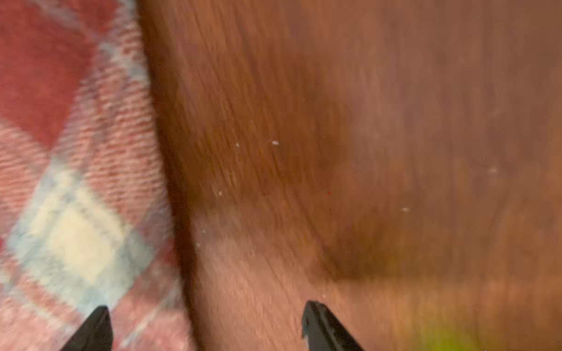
<question>Along the viewing direction, how far away is the point at (33, 168) in mm? No need to be exact. Digits only.</question>
<answer>86</answer>
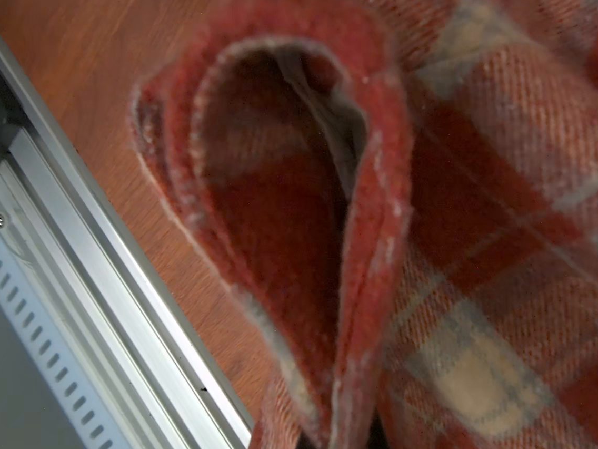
<question>Along the viewing direction, how far away is the point at (569, 403) in mm? No need to be exact. Digits only.</question>
<answer>106</answer>
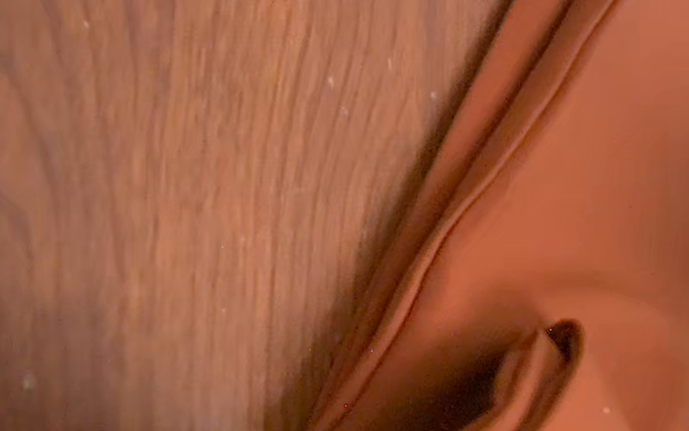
<question>Along the viewing direction, how far away is the point at (325, 221) in mm? No need to be exact. Digits only.</question>
<answer>123</answer>
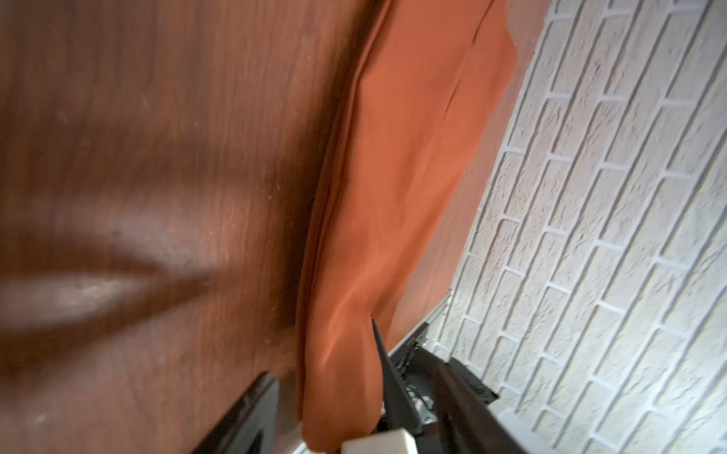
<question>Along the viewing direction, how far away is the point at (200, 240) in mm? No need to be exact. Digits only.</question>
<answer>101</answer>
